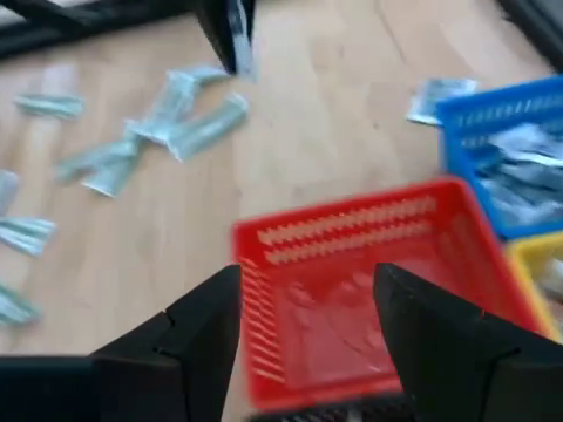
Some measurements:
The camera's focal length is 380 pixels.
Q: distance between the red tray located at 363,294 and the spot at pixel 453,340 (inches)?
Around 8.0in, point to point.
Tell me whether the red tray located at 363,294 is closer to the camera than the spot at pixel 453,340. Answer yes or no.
no
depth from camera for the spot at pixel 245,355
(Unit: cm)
Roughly 20.2cm.
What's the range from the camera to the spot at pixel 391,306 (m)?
The spot at pixel 391,306 sits about 0.094m away.
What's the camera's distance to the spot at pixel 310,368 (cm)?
About 24.6cm.
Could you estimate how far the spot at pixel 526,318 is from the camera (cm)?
The depth is 19.4cm.
